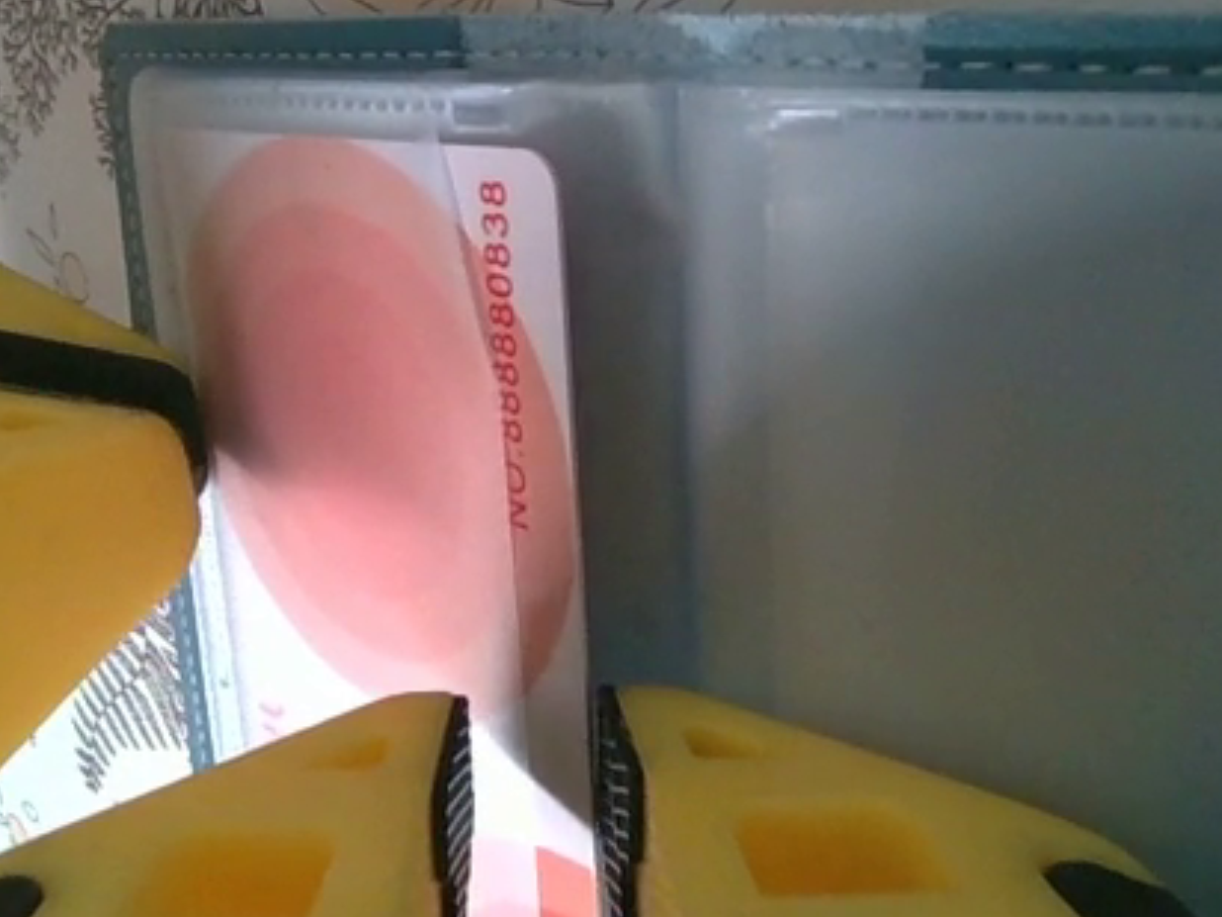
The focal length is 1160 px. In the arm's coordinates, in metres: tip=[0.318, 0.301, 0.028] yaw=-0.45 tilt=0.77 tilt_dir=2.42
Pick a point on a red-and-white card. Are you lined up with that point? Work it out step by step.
Red-and-white card: at (369, 416)
Where the gripper would land if lowered vertically: (537, 739)
Gap right in the image ≈ -0.018 m
Gap up in the image ≈ 0.024 m
Image right, in the arm's axes = (cos(yaw), sin(yaw)) = (cos(-0.45), sin(-0.45)) = (0.900, -0.435)
Image up, in the arm's axes = (-sin(yaw), cos(yaw)) = (0.435, 0.900)
Move = gap right × image right + gap up × image up = -0.018 × (0.900, -0.435) + 0.024 × (0.435, 0.900) = (-0.006, 0.029) m
Goal = tip + move = (0.318, 0.301) + (-0.006, 0.029) = (0.312, 0.330) m
Distance to move = √((-0.006)² + 0.029²) = 0.030 m
Lined up (within 0.02 m)? 0.030 ≥ 0.02, so no
